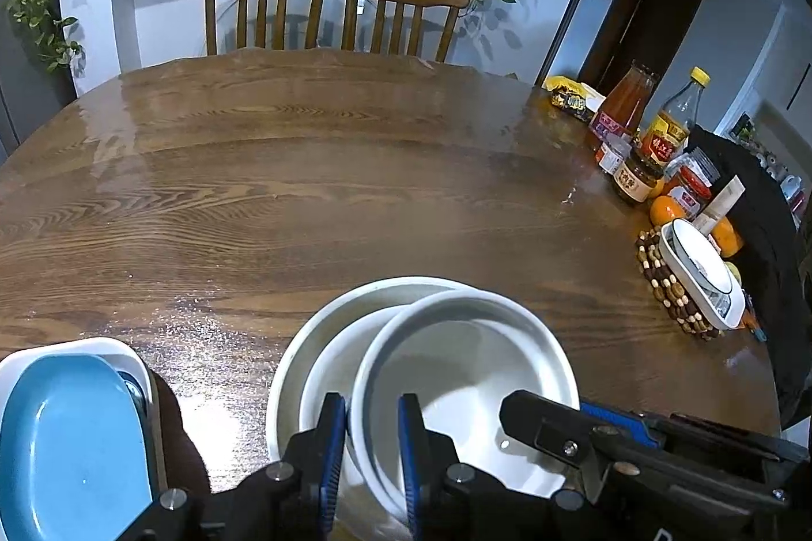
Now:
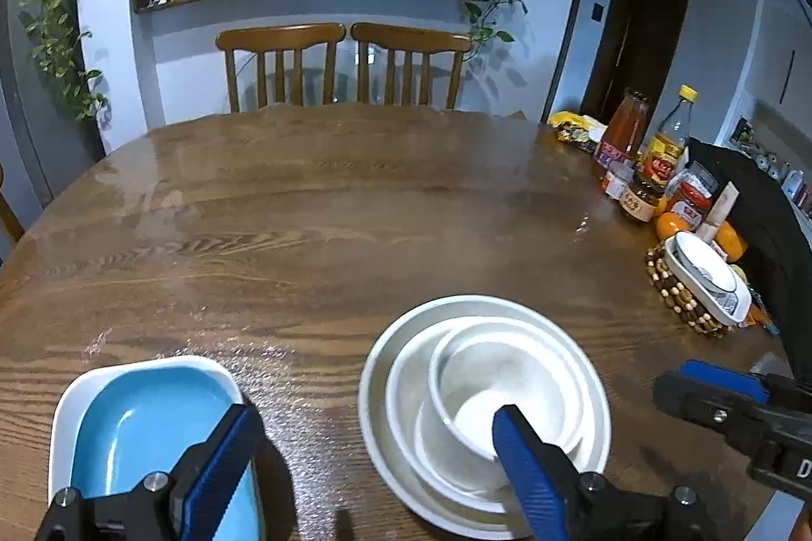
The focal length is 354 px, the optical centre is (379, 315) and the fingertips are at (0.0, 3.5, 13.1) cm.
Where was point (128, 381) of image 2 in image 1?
[43, 366]
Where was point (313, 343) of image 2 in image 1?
[245, 320]
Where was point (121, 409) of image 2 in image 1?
[39, 397]
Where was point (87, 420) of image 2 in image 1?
[10, 408]
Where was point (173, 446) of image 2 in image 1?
[82, 440]
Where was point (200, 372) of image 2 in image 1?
[101, 361]
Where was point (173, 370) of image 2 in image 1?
[81, 357]
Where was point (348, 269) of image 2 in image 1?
[299, 232]
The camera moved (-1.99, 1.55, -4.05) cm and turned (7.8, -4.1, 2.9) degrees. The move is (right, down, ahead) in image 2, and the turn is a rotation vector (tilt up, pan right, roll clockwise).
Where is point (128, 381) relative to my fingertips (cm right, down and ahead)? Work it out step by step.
Match in image 1: (43, 366)
Lens distortion: too large to triangulate
Depth by eye ~ 18.2 cm
Right of the camera ~ -16.1 cm
Down from the camera ~ 4.2 cm
Offset = (right, down, depth) - fingertips = (-16.1, 4.2, 18.2) - (0.0, 3.5, 13.1) = (-16.1, 0.7, 5.1) cm
If I closed now, would that point be between the fingertips? no
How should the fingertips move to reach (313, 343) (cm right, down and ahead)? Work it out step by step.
Match in image 1: (245, 320)
Lens distortion: too large to triangulate
Depth by eye ~ 25.4 cm
Right of the camera = (x - centre x) * depth / focal length = (313 - 379) * 25.4 / 354 = -4.7 cm
Down from the camera = (y - centre y) * depth / focal length = (343 - 315) * 25.4 / 354 = 2.0 cm
Offset = (right, down, depth) - fingertips = (-4.7, 2.0, 25.4) - (0.0, 3.5, 13.1) = (-4.7, -1.5, 12.3) cm
If I closed now, would that point be between the fingertips? no
